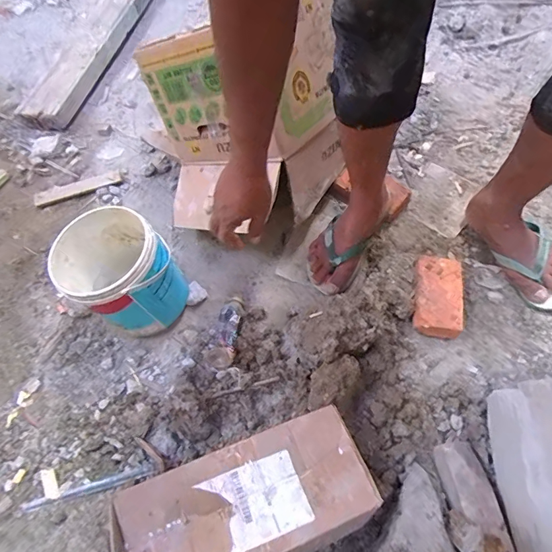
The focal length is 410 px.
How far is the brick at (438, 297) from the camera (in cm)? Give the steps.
Edges: (442, 257), (438, 338)
Physical size ≈ 15.5 cm
Apparent size = √((442 - 438)² + (338 - 257)²) = 81 px
Depth = focal length × physical size / apparent size = 410 × 15.5 / 81 = 78.5 cm
